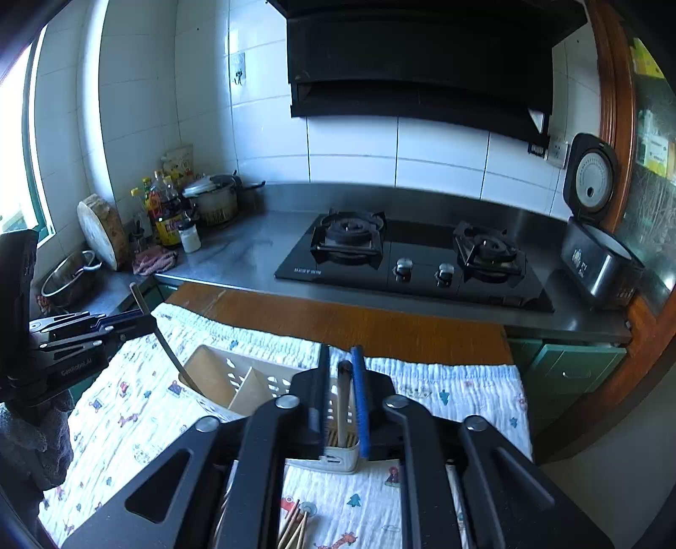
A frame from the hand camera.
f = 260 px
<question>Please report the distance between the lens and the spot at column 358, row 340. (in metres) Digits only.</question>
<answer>0.463</answer>
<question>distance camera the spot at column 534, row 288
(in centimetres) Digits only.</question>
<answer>58.3</answer>
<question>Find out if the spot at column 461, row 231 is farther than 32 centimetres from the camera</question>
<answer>Yes</answer>
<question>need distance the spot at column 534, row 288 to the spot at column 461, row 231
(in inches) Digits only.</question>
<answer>11.6</answer>
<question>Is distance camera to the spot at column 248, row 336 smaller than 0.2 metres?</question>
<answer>No</answer>
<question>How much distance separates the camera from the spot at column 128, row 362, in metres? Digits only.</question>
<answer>0.397</answer>
